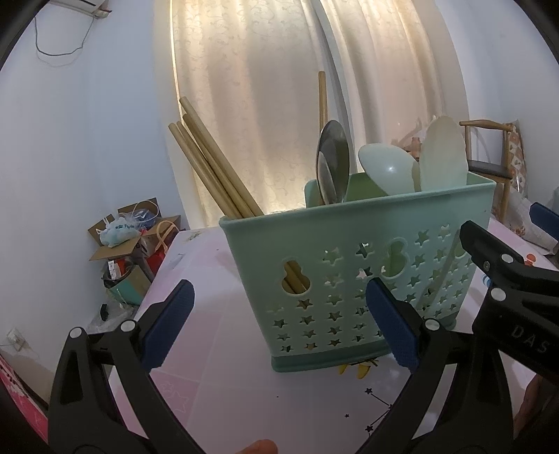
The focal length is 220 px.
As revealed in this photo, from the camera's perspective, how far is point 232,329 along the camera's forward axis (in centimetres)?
22.7

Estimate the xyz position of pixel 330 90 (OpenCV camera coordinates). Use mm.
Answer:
(306, -799, 1088)

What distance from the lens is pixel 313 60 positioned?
100.4 cm

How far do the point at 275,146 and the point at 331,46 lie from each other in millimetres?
760

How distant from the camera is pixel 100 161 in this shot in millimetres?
1044

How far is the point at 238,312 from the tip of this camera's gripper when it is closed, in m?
0.153

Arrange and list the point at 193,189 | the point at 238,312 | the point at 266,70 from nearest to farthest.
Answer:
the point at 238,312 → the point at 266,70 → the point at 193,189

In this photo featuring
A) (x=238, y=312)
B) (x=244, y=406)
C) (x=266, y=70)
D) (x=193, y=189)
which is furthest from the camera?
(x=193, y=189)

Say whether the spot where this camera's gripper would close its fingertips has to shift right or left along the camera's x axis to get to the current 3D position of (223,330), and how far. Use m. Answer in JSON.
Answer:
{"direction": "left", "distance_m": 0.066}

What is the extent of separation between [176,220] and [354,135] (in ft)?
3.988

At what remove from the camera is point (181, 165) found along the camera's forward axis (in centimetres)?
116.1

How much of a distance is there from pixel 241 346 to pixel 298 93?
1.280 metres

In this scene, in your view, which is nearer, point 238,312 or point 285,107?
point 238,312

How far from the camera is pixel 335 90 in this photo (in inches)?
42.70

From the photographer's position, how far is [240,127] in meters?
1.176

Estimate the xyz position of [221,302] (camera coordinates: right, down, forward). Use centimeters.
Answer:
(-8.0, 10.8, 27.4)

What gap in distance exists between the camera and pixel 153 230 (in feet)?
3.502

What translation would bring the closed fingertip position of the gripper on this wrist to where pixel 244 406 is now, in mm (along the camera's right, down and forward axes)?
(-31, 126, 5)

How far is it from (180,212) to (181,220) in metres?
0.051

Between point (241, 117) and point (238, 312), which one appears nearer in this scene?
point (238, 312)

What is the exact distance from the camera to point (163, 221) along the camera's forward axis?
46.42 inches

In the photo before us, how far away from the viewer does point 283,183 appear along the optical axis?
4.361ft

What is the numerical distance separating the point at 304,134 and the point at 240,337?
121.0 cm

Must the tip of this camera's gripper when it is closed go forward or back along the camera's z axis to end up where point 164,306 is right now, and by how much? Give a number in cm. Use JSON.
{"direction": "back", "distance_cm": 4.5}

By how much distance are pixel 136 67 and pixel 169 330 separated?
1.460m

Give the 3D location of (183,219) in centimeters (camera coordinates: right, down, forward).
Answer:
(-59.4, -2.6, 123.9)

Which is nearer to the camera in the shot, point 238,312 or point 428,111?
point 238,312
